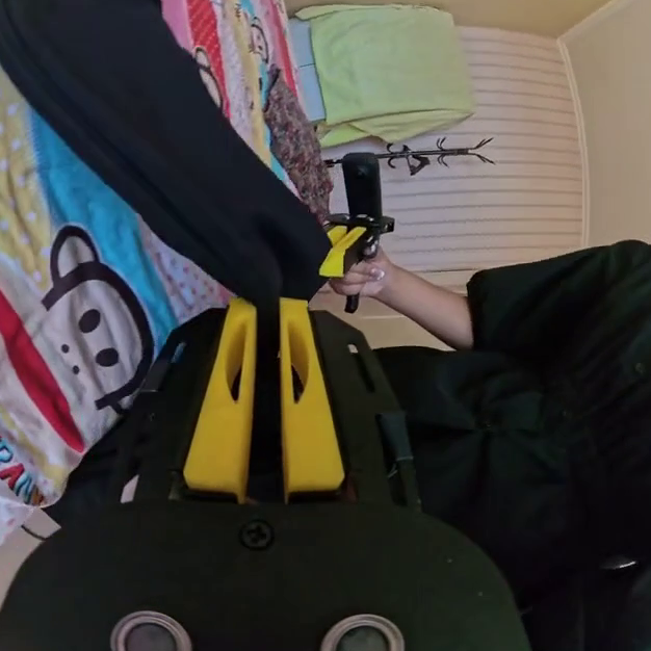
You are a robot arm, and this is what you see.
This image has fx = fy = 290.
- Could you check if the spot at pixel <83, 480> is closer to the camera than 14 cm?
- no
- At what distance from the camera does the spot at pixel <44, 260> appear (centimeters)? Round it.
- I'd say 16 cm.
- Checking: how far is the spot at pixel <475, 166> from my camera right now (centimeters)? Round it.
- Maybe 181 cm.
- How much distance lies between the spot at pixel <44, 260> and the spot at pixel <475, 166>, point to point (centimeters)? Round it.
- Looks like 237 cm.
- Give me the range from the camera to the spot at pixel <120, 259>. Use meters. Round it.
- The spot at pixel <120, 259> sits about 0.24 m away.
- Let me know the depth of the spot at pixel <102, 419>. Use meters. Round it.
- It's roughly 0.21 m from the lens.
